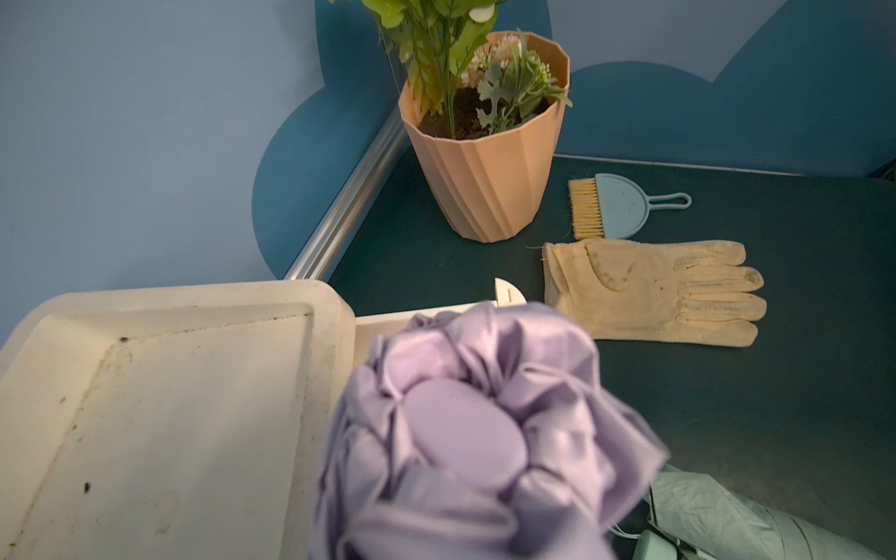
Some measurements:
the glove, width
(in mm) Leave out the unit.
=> 128
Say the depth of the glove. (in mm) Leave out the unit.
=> 393
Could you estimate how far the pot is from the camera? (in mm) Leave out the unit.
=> 359
